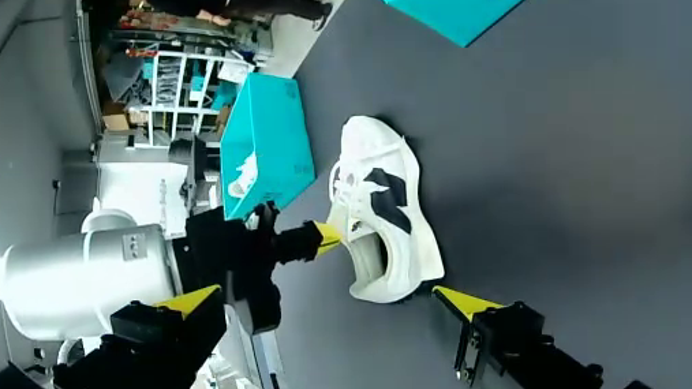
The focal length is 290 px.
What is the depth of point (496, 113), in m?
0.291
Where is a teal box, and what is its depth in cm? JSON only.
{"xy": [453, 7], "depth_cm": 25.2}
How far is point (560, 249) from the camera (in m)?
0.222
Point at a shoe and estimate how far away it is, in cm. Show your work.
Location: (376, 175)
Opposite edges: (328, 220), (417, 198)
Size in pixels = sqrt((417 - 328)^2 + (220 - 198)^2) = 92 px
Physical size: about 12.7 cm
Depth = focal length * physical size / size in pixels = 290 * 12.7 / 92 = 40.0 cm
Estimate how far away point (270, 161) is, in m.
0.608
